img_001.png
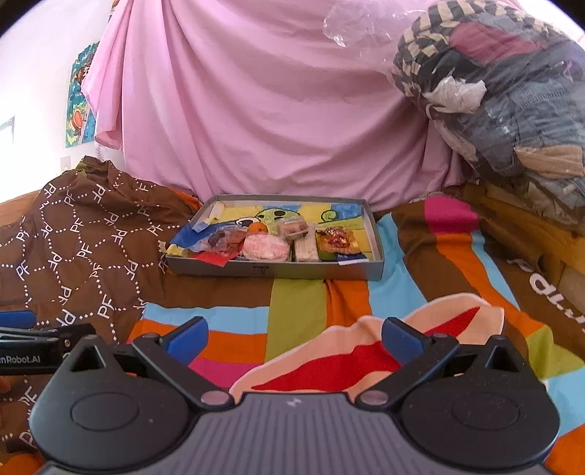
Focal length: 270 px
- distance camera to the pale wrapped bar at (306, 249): 42 centimeters.
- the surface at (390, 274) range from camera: 40 centimeters.
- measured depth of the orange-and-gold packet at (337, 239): 43 centimeters.
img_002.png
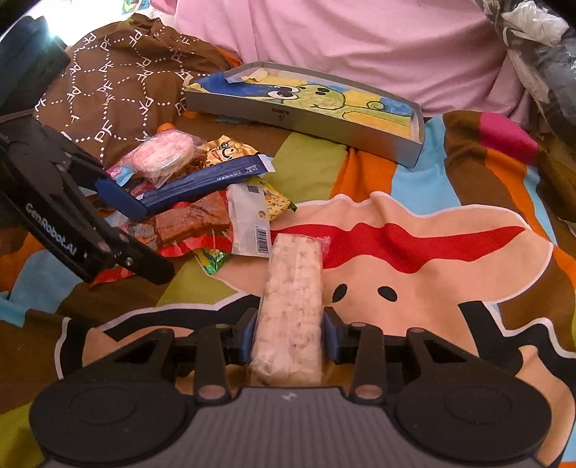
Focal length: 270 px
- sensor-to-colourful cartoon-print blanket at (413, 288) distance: 17 centimeters.
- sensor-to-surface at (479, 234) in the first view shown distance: 37 centimeters.
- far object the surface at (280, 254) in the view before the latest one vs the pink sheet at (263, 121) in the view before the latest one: The pink sheet at (263, 121) in the view before the latest one.
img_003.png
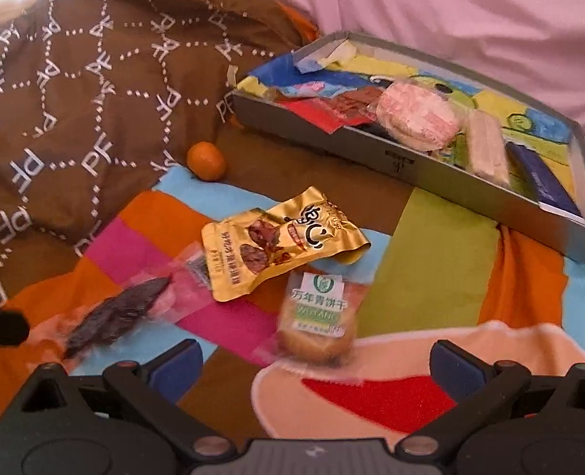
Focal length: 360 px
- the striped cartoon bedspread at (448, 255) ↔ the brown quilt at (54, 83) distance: 40 centimeters.
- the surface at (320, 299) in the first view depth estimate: 37 centimeters.
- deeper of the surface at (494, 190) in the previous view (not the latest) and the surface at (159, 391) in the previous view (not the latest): The surface at (494, 190) in the previous view (not the latest).
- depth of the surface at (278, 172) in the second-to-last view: 28 centimeters.
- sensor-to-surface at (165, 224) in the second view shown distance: 19 centimeters.
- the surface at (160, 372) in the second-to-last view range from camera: 6 centimeters.
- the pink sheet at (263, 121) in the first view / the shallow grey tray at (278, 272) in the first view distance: 37 centimeters.
